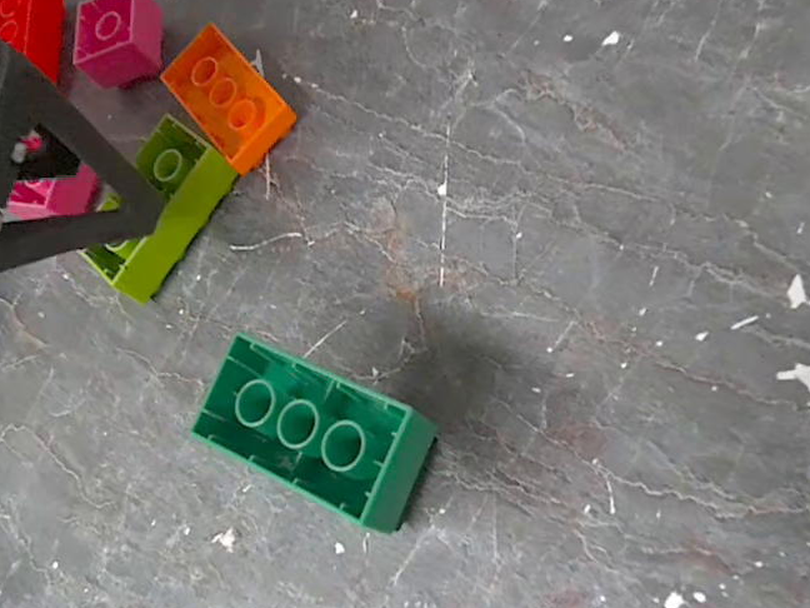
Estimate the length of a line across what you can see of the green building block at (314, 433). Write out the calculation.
Actual span ≈ 3.5 cm
Edges: (292, 485), (339, 377)
Span in pixels = √((339 − 292)² + (485 − 377)²) = 118 px
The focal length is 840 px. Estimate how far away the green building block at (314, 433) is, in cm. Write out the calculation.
Depth = focal length × actual span / span in pixels = 840 × 3.5 / 118 = 24.9 cm
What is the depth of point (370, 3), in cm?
34.8
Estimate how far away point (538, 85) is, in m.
0.308
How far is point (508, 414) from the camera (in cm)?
27.8
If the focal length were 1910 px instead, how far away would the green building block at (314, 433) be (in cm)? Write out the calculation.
Depth = focal length × actual span / span in pixels = 1910 × 3.5 / 118 = 56.7 cm
